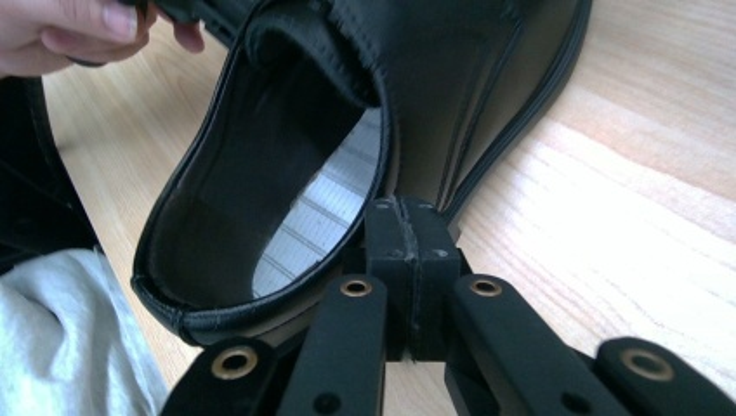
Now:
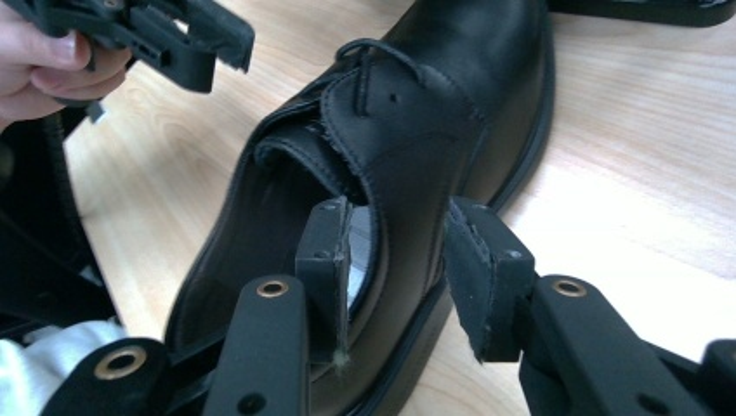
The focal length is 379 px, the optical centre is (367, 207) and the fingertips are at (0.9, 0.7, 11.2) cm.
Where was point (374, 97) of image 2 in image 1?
out of view
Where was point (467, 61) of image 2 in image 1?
out of view
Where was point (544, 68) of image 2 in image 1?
out of view
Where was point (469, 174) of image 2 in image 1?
[494, 84]
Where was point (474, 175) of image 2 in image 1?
[498, 88]
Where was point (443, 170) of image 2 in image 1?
[466, 75]
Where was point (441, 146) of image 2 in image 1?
[467, 45]
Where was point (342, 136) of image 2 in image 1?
[354, 13]
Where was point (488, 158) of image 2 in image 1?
[515, 69]
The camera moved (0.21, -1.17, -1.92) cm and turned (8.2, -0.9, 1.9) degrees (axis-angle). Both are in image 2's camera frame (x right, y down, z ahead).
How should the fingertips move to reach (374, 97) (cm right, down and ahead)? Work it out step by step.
Match in image 1: out of view, so can't triangulate
Depth ≈ 14.4 cm
Right of the camera = (x - centre x) × depth / focal length = (374 - 367) × 14.4 / 379 = 0.3 cm
Down from the camera = (y - centre y) × depth / focal length = (97 - 207) × 14.4 / 379 = -4.2 cm
From the fingertips = (right, down, depth) - fingertips = (0.3, -4.2, 14.4) - (0.9, 0.7, 11.2) = (-0.6, -4.9, 3.2) cm
Between the fingers? no
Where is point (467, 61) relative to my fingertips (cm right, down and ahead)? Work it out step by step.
Match in image 1: out of view, so can't triangulate
Depth ≈ 16.8 cm
Right of the camera = (x - centre x) × depth / focal length = (467 - 367) × 16.8 / 379 = 4.4 cm
Down from the camera = (y - centre y) × depth / focal length = (61 - 207) × 16.8 / 379 = -6.5 cm
From the fingertips = (right, down, depth) - fingertips = (4.4, -6.5, 16.8) - (0.9, 0.7, 11.2) = (3.5, -7.2, 5.6) cm
Between the fingers? no
